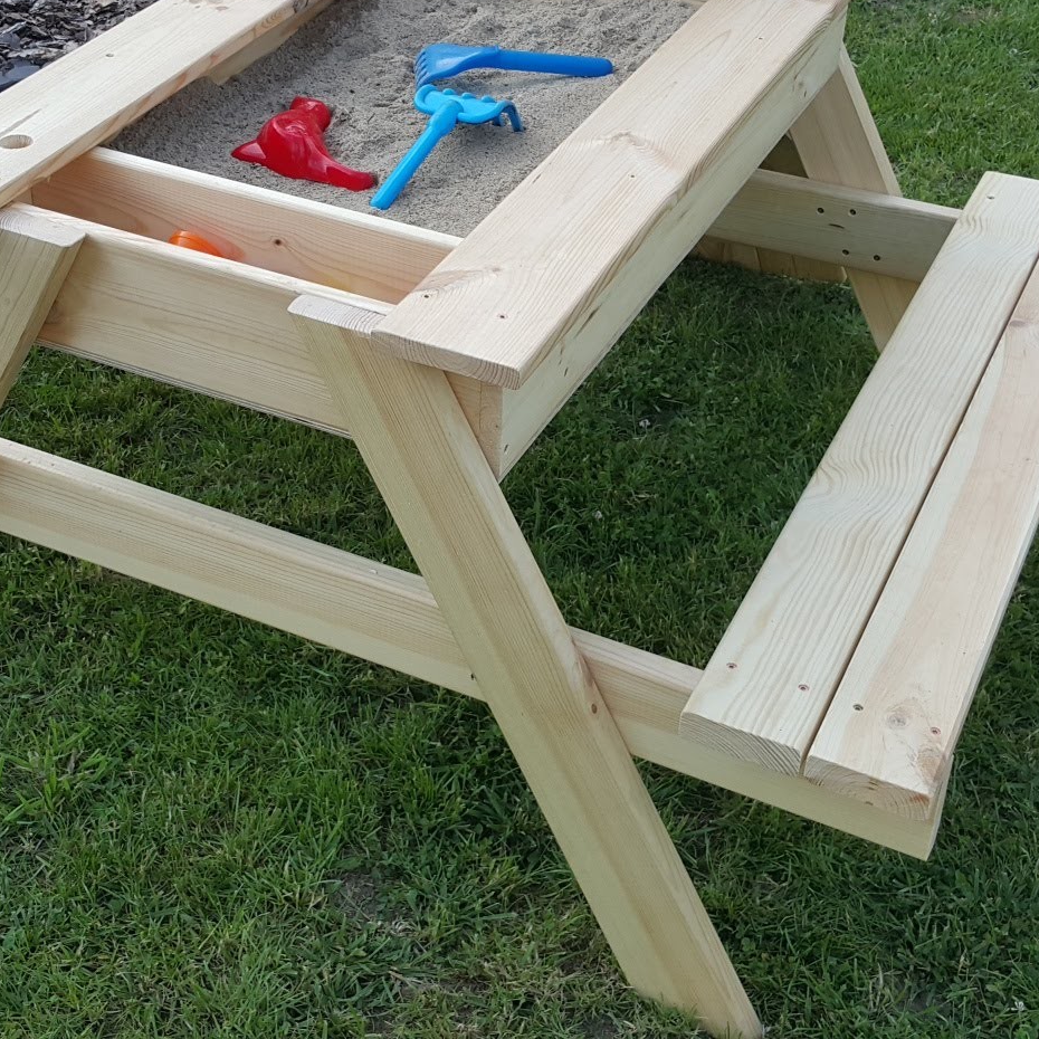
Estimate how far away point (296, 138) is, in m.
2.320
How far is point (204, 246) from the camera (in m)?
2.041
